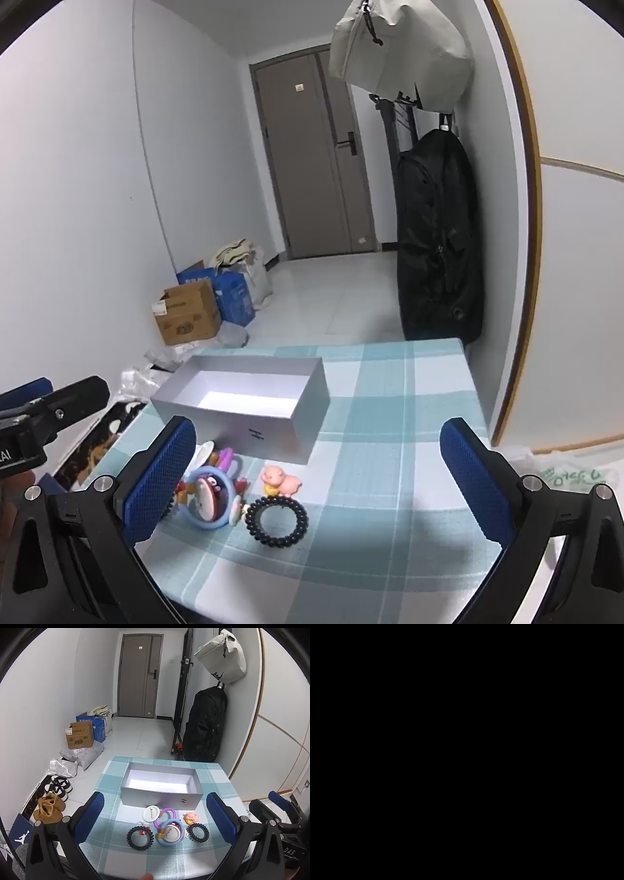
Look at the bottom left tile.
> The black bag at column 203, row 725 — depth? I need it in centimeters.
Close to 51.9 centimeters.
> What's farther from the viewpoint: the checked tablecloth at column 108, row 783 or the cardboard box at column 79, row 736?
The more distant is the cardboard box.
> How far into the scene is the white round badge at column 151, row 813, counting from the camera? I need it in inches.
Close to 9.6 inches.
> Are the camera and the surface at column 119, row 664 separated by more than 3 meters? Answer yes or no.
No
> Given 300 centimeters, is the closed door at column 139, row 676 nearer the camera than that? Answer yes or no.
Yes
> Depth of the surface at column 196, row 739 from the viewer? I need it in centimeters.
Roughly 58.4 centimeters.
